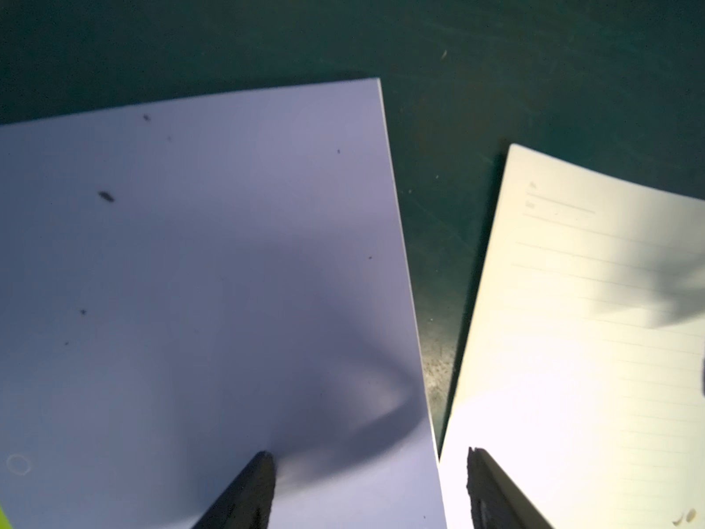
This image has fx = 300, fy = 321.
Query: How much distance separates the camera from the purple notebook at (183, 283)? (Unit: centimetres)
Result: I'd estimate 9.8 cm.
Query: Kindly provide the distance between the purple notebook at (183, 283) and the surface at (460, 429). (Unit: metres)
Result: approx 0.117 m
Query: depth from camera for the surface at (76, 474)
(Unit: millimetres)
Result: It's roughly 102 mm from the lens.
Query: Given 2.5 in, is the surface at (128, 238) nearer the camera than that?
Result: nope
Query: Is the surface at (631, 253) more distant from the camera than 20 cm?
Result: nope
